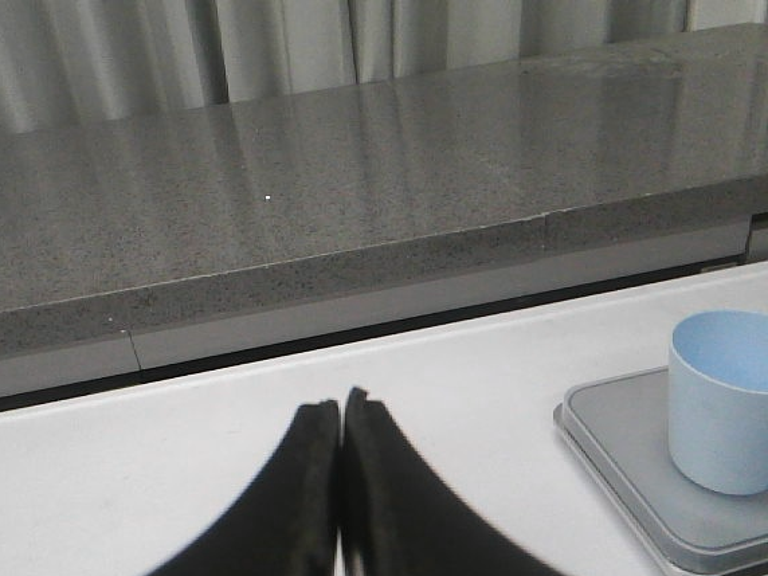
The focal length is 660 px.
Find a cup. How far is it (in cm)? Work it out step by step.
Pixel: (718, 348)
Edge pixels: (718, 310), (718, 490)
Size in the image = 490 − 310 = 180 px
True size ≈ 9.9 cm
Distance = focal length × true size / size in the image = 660 × 9.9 / 180 = 36.3 cm
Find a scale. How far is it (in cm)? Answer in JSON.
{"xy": [704, 536], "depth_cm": 35.0}
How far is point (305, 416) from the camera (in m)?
0.115
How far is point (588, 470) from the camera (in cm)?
42.3
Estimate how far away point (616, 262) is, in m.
0.623
